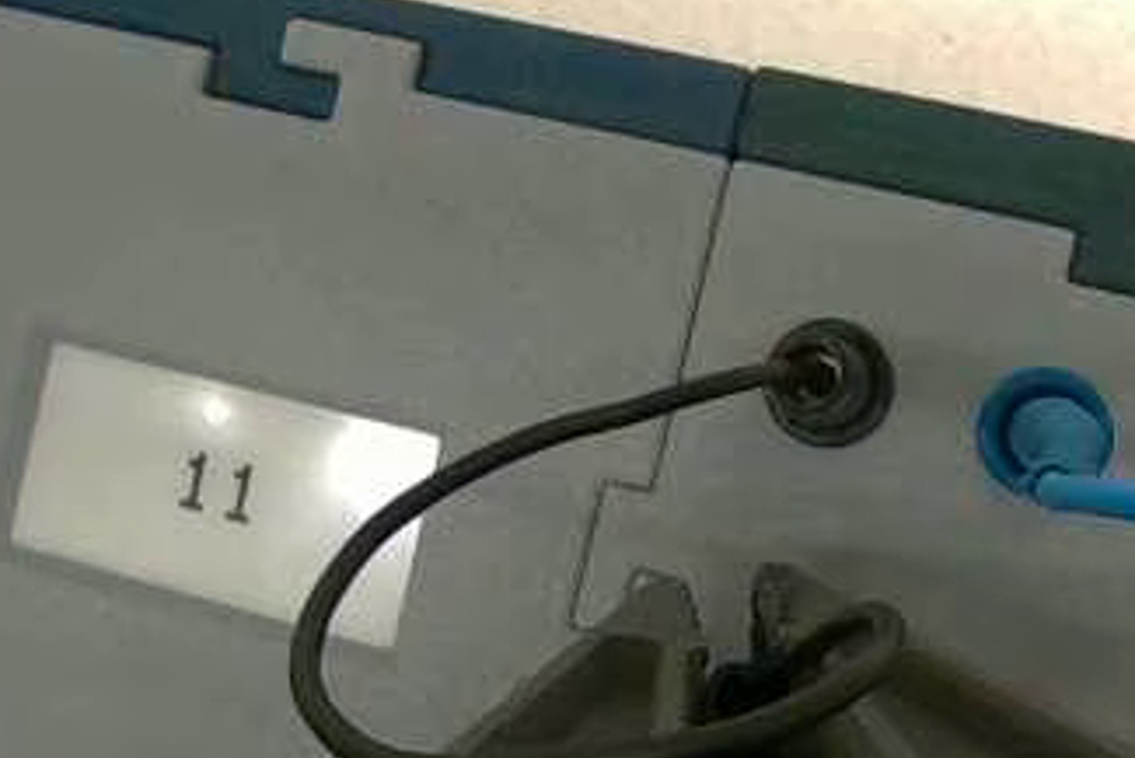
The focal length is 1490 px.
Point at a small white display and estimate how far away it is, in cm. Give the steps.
Position in the image: (200, 487)
Opposite edges: (196, 595), (247, 388)
Size in the image = √((247 - 196)² + (595 - 388)²) = 213 px
Real size ≈ 2.5 cm
Depth = focal length × real size / size in the image = 1490 × 2.5 / 213 = 17.5 cm
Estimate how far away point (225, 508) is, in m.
0.174
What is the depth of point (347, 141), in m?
0.172
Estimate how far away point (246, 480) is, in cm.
17.4
